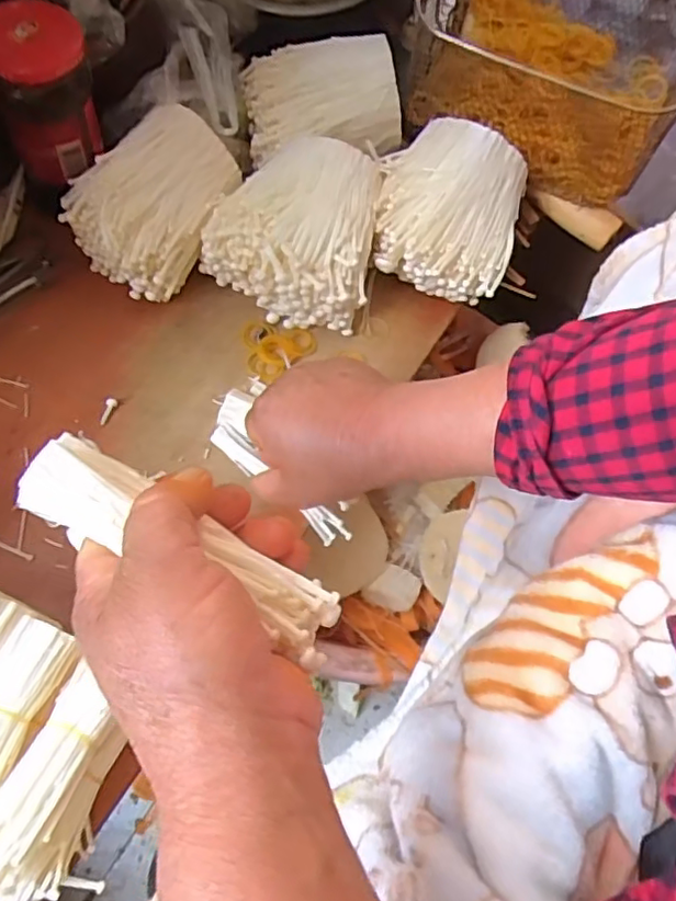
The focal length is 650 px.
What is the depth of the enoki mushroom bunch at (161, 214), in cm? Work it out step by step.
Endpoints: (92, 269), (224, 145)
Physical size ≈ 13.5 cm
Size in pixels = √((224 - 92)² + (269 - 145)²) = 181 px
Distance = focal length · physical size / size in pixels = 650 · 13.5 / 181 = 48.5 cm
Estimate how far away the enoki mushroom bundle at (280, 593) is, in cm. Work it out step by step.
Endpoints: (20, 481), (322, 659)
Physical size ≈ 13.1 cm
Size in pixels = √((322 - 20)² + (659 - 481)²) = 351 px
Distance = focal length · physical size / size in pixels = 650 · 13.1 / 351 = 24.3 cm
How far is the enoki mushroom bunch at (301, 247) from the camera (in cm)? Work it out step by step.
Endpoints: (301, 138), (301, 328)
Physical size ≈ 14.1 cm
Size in pixels = 328 - 138 = 190 px
Distance = focal length · physical size / size in pixels = 650 · 14.1 / 190 = 48.2 cm
